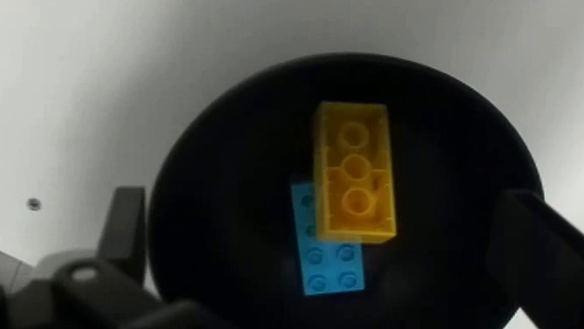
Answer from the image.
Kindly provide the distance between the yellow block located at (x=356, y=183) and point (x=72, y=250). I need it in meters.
0.17 meters

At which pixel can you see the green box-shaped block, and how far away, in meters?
not found

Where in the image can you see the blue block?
(x=333, y=270)

